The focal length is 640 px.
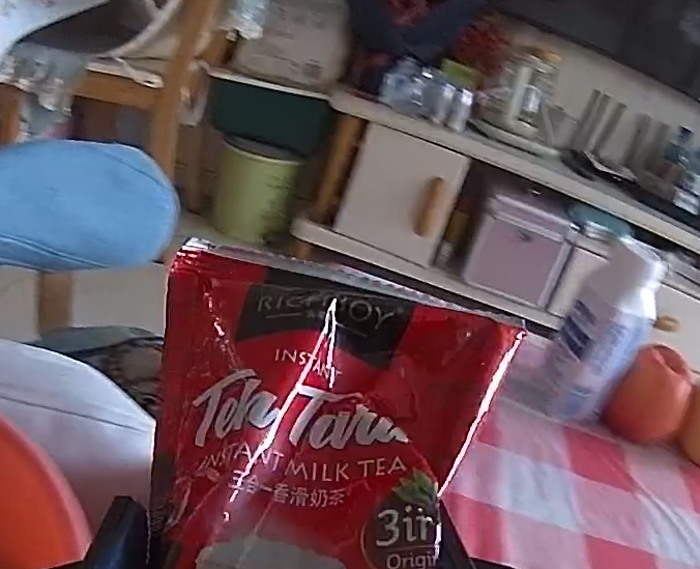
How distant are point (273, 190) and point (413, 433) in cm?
149.1

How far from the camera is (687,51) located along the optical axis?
147.6 centimetres

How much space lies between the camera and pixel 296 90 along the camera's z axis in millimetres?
1471

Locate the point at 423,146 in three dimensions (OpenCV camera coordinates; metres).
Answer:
(0.169, -0.315, 1.430)

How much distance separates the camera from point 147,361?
0.661 metres

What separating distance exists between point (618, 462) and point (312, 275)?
1.220 feet

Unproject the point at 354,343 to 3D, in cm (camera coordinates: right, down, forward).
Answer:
(0.1, 1.2, 12.5)

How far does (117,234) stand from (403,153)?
0.924 meters

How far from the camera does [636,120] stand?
1.625 meters

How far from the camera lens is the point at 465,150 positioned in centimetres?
141.5

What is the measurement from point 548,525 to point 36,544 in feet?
0.894

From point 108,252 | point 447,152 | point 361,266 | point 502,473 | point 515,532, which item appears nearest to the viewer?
point 515,532

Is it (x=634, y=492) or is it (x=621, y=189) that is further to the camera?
(x=621, y=189)

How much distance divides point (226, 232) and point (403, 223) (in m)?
0.466

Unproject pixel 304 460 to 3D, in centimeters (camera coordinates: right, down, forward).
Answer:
(-0.8, 3.1, 10.8)

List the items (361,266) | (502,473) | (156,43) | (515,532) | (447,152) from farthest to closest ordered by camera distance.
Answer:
(361,266), (447,152), (156,43), (502,473), (515,532)

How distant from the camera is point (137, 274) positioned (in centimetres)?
135.6

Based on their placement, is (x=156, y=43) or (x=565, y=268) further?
(x=565, y=268)

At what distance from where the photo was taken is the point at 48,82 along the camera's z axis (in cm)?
120.0

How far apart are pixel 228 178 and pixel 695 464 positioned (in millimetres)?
1345

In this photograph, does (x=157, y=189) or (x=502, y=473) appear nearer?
(x=502, y=473)

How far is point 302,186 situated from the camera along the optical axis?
159.5 cm

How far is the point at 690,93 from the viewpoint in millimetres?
1522
